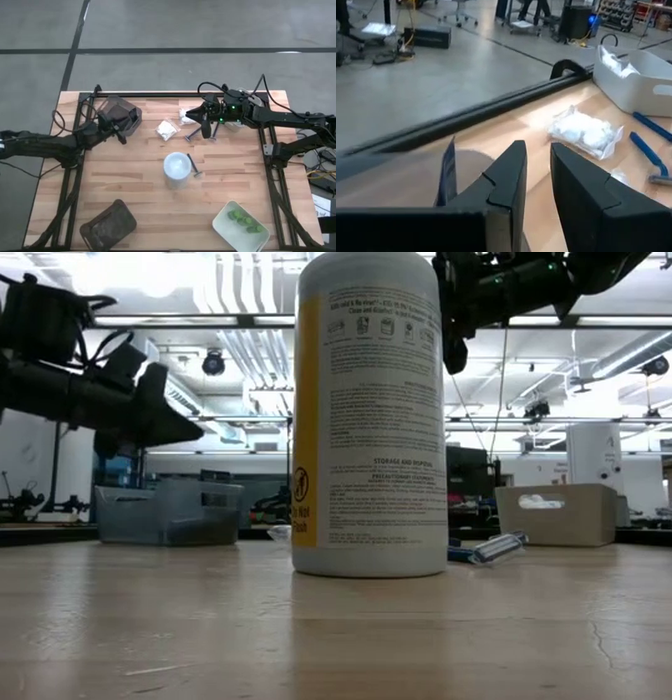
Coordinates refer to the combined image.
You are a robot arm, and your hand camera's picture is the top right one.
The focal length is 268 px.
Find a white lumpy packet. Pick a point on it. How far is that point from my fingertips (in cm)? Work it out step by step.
Where the fingertips would meet: pixel (538, 152), depth ≈ 11.0 cm
White lumpy packet: pixel (583, 130), depth ≈ 38.5 cm
Forward = object depth - fingertip depth = 38.5 - 11.0 = 27.5 cm
Right of the fingertips ≈ 8.9 cm
Down from the fingertips ≈ 1.6 cm
Total distance = √(forward² + right² + down²) = √(27.5² + 8.9² + 1.6²) = 28.9 cm
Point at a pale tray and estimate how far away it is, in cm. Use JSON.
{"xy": [644, 79], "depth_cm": 46.9}
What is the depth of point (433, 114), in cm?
195.5
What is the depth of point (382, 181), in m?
0.274
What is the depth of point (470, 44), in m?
3.620
